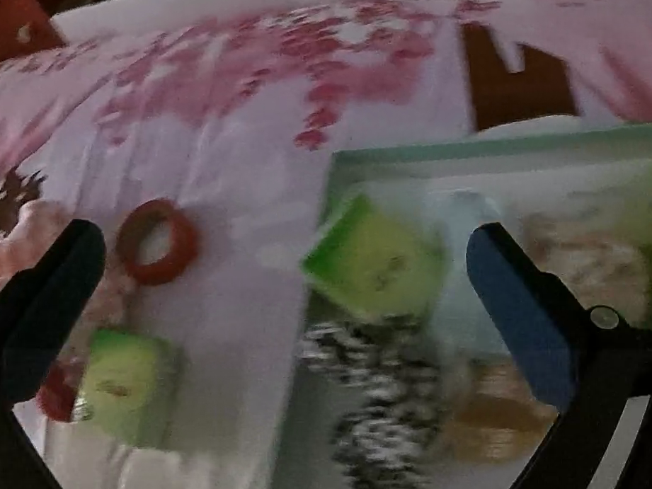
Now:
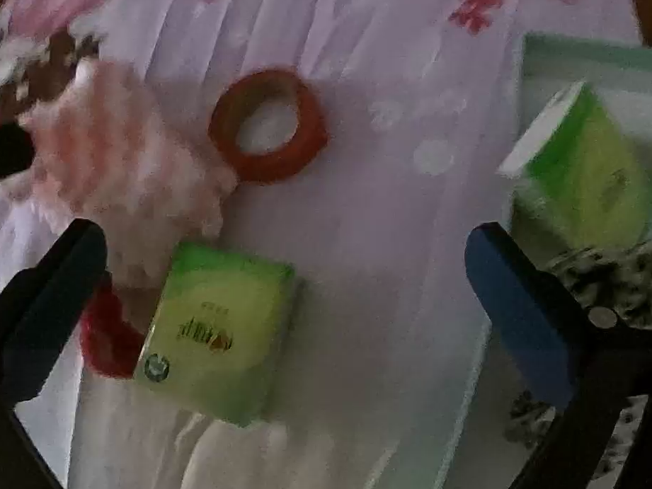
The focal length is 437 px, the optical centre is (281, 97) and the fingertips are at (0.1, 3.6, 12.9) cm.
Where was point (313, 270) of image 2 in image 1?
[188, 344]
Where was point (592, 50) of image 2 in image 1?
[393, 156]
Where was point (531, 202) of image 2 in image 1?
[319, 287]
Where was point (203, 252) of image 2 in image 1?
[111, 334]
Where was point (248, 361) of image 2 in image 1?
[140, 402]
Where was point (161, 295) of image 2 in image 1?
[86, 365]
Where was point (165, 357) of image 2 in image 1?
[90, 405]
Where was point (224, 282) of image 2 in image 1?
[123, 353]
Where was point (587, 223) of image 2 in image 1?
[363, 299]
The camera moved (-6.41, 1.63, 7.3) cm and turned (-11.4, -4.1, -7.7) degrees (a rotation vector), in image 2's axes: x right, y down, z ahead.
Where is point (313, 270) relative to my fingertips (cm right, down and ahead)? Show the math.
In image 1: (188, 344)
Lens distortion: too large to triangulate
Depth ~ 16.7 cm
Right of the camera ~ 1.3 cm
Down from the camera ~ 7.0 cm
From the fingertips = (right, down, depth) - fingertips = (1.3, 7.0, 16.7) - (0.1, 3.6, 12.9) = (1.2, 3.4, 3.8) cm
If I closed now, would that point be between the fingertips? no
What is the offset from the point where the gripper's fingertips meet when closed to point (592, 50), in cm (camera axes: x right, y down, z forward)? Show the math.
In image 1: (393, 156)
Lens distortion: too large to triangulate
Depth ~ 16.7 cm
Right of the camera ~ 14.6 cm
Down from the camera ~ -2.2 cm
From the fingertips = (right, down, depth) - fingertips = (14.6, -2.2, 16.7) - (0.1, 3.6, 12.9) = (14.5, -5.8, 3.8) cm
If I closed now, would that point be between the fingertips? no
